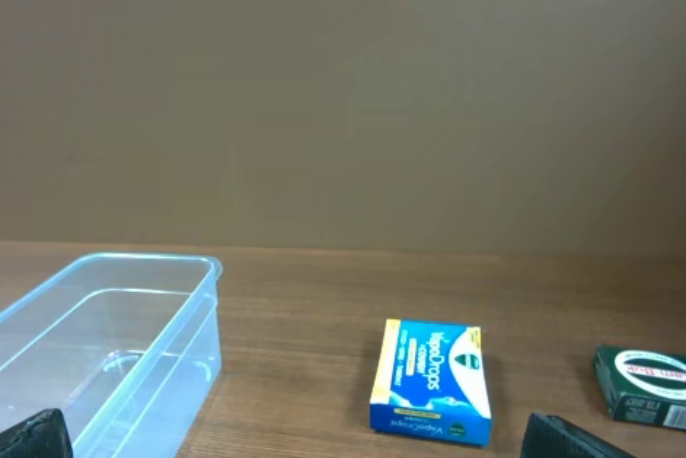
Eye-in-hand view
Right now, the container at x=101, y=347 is 37.7 centimetres from the gripper tips.
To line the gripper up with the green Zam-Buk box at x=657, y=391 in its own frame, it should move 24.9 centimetres to the right and 15.3 centimetres down.
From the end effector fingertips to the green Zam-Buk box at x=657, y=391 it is 35.2 centimetres.
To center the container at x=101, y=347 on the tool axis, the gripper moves 18.7 centimetres to the left and 17.4 centimetres down.
